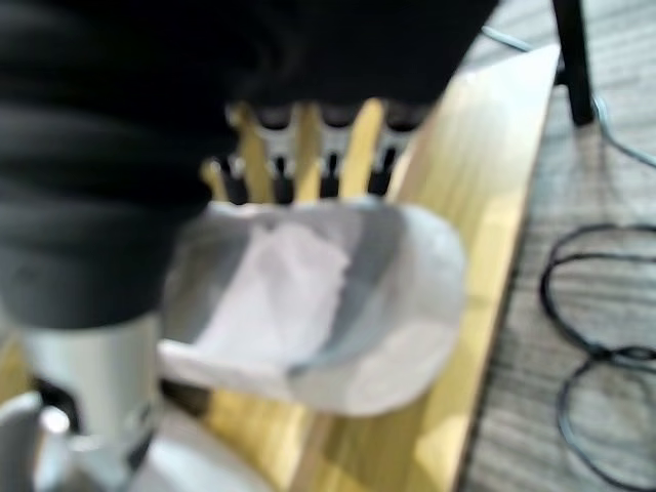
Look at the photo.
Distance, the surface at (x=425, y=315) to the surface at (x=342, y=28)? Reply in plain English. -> About 3.7 inches.
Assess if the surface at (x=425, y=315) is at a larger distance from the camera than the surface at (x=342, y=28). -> yes
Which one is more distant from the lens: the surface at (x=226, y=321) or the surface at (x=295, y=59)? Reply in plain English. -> The surface at (x=226, y=321) is deeper.
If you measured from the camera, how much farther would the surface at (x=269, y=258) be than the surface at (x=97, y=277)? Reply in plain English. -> It's 3.7 inches farther away.
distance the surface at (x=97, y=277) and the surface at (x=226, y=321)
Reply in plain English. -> Best guess: 3.8 inches.
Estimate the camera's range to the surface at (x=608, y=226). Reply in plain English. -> 14.4 inches from the camera.
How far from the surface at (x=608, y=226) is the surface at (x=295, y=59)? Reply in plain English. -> Somewhere around 17.8 inches.
